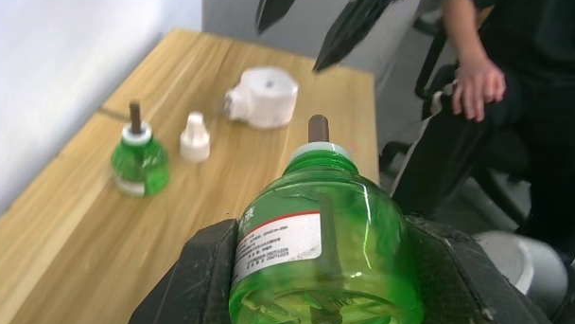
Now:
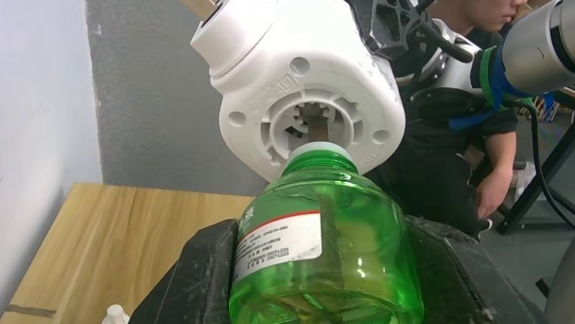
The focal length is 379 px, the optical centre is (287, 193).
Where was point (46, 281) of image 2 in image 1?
[136, 96]
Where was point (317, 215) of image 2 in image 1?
moved
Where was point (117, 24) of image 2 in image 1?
out of view
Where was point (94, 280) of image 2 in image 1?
[179, 105]
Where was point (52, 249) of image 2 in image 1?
[145, 73]
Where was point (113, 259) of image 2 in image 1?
[200, 92]
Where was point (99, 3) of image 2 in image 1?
out of view
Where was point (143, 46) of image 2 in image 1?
out of view
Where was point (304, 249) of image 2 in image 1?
moved
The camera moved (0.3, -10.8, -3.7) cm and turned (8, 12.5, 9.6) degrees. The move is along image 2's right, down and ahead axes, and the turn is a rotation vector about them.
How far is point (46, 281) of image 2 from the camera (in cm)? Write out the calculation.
Same point in image 1: (136, 96)
Lens distortion: small
Corrected for the turn = (136, 96) rotated by (-8, -12.5, -9.6) degrees = (23, 179)
Disparity in y = 179 − 281 = -102 px
Pixels from centre = 179 − 193 = -14 px
Depth = (focal length × move down − pixels from centre × move ahead) / disparity = (379 × (-10.8) − (-14) × (-3.7)) / (-102) = (-4093.2 − 51.8) / (-102) = -4145 / (-102) = 40.6 cm
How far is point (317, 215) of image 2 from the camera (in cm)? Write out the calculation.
Same point in image 1: it moved, so can't triangulate
Depth by eye ≈ 7.8 cm
